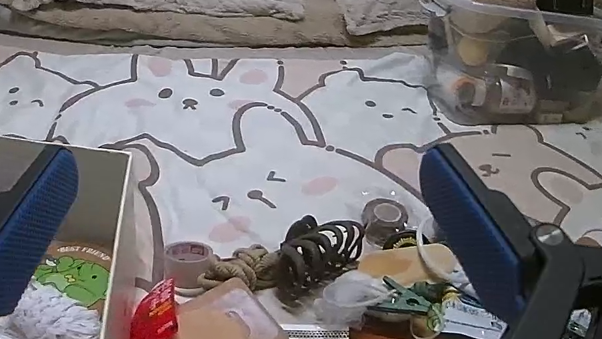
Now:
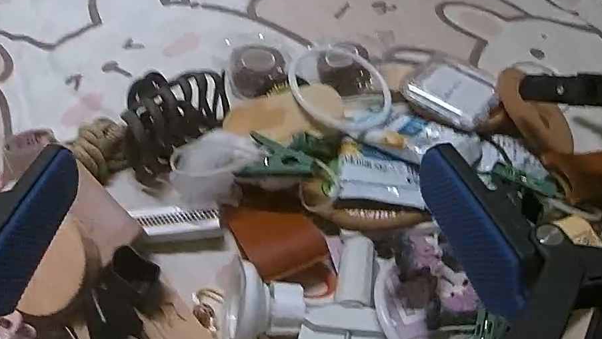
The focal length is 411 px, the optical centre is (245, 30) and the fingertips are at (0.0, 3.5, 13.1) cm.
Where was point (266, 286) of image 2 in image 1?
out of view
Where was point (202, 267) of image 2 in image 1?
out of view
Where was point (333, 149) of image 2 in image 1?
[439, 294]
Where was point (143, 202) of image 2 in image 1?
[285, 317]
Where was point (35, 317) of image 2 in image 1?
out of view
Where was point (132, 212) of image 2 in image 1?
[282, 326]
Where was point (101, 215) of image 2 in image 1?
[260, 326]
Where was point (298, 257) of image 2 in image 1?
out of view
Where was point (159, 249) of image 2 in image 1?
out of view
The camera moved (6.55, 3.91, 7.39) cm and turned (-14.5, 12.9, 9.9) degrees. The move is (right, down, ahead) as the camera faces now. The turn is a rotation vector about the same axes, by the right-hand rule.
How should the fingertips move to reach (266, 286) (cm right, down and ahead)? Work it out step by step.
Match in image 1: out of view, so can't triangulate
Depth ≈ 17.4 cm
Right of the camera ≈ 1.1 cm
Down from the camera ≈ 12.6 cm
Offset = (right, down, depth) - fingertips = (1.1, 12.6, 17.4) - (0.0, 3.5, 13.1) = (1.1, 9.1, 4.3) cm
Would the fingertips close on that exact spot? no
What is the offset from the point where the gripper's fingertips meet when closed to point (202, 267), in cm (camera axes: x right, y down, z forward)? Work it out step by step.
Match in image 1: out of view, so can't triangulate
Depth ≈ 21.4 cm
Right of the camera ≈ -2.5 cm
Down from the camera ≈ 14.1 cm
Offset = (right, down, depth) - fingertips = (-2.5, 14.1, 21.4) - (0.0, 3.5, 13.1) = (-2.5, 10.6, 8.3) cm
Would the fingertips close on that exact spot? no
